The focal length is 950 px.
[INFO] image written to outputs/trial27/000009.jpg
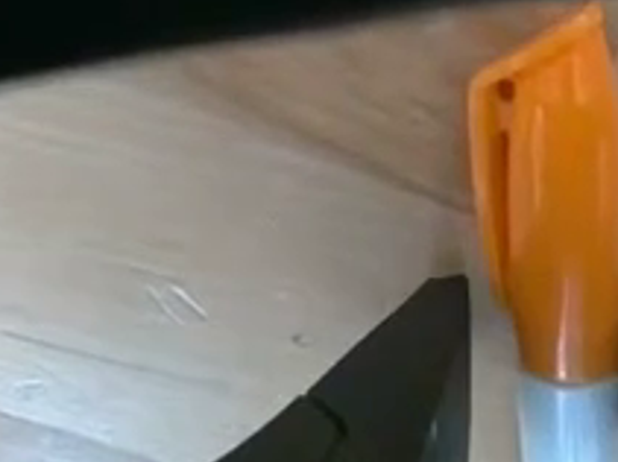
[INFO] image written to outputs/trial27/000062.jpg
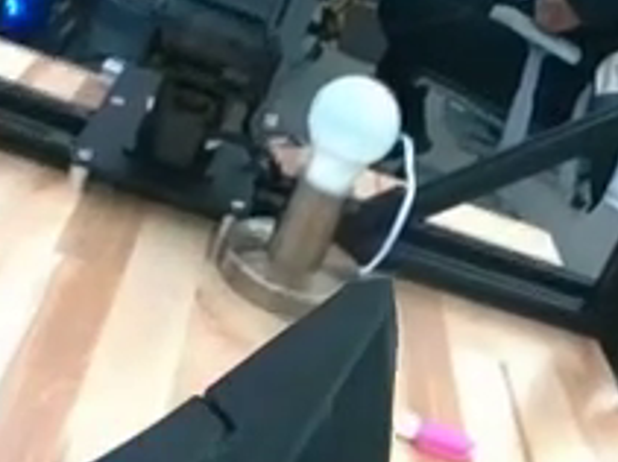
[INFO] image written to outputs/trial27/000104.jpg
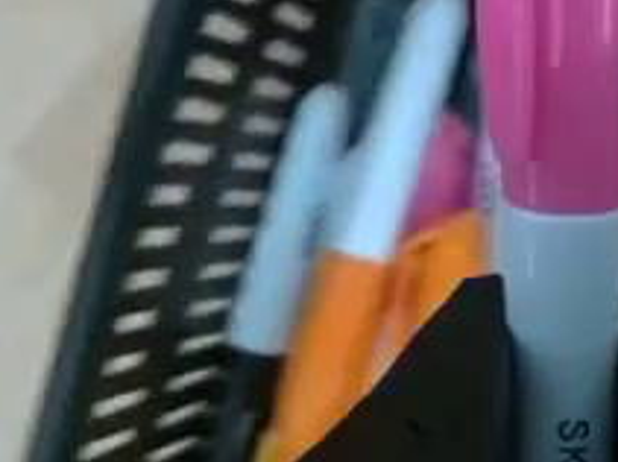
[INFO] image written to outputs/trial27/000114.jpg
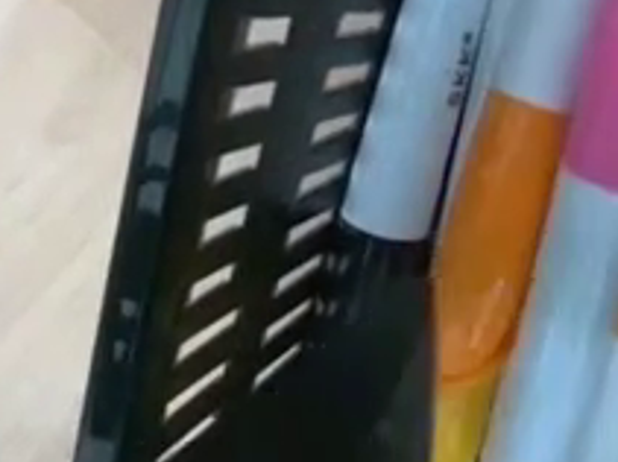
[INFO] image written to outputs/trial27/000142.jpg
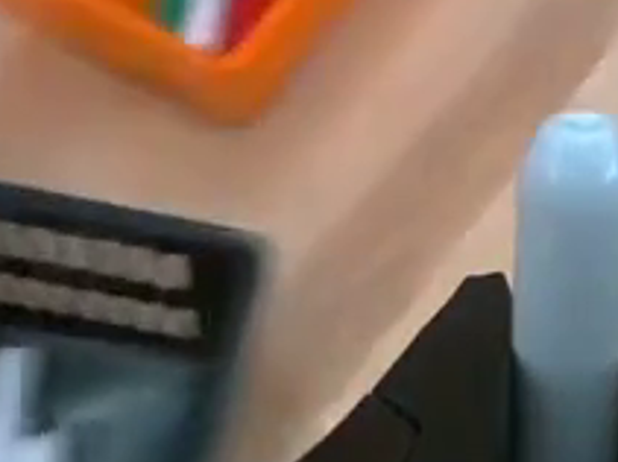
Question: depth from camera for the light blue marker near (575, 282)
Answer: 79 mm.

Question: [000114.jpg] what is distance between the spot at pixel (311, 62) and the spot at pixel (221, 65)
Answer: 21 mm.

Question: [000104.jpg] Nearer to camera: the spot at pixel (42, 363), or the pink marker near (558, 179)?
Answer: The pink marker near (558, 179).

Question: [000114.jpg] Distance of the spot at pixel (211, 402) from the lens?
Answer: 120 mm.

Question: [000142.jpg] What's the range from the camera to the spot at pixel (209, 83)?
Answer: 233 mm.

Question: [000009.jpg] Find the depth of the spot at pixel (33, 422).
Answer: 98 mm.

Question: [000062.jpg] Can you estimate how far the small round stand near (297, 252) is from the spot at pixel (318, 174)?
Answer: 58 mm.

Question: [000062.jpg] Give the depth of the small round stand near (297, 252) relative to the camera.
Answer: 648 mm.

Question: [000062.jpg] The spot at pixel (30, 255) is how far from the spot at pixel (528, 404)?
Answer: 329 mm.

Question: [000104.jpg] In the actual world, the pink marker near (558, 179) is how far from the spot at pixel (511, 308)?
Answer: 14 mm.

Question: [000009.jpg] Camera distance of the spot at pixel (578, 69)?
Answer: 80 mm.

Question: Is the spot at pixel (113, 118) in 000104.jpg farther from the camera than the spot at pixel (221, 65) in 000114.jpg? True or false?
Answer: True.

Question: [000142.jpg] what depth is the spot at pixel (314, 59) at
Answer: 277 mm.

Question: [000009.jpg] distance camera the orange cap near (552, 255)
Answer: 87 mm.

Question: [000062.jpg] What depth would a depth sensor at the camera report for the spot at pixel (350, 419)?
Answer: 82 mm.

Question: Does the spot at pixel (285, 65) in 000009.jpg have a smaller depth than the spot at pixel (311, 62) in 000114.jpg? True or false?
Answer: True.

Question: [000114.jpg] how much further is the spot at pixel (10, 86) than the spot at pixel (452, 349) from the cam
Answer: 31 mm.

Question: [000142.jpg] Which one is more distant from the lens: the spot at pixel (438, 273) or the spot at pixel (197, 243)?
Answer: The spot at pixel (438, 273).

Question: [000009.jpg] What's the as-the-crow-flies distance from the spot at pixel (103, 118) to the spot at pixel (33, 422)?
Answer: 31 mm.

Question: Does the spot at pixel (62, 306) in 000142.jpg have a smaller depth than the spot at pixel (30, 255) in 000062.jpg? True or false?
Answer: True.

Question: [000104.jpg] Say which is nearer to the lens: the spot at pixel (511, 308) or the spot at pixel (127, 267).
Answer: The spot at pixel (511, 308).

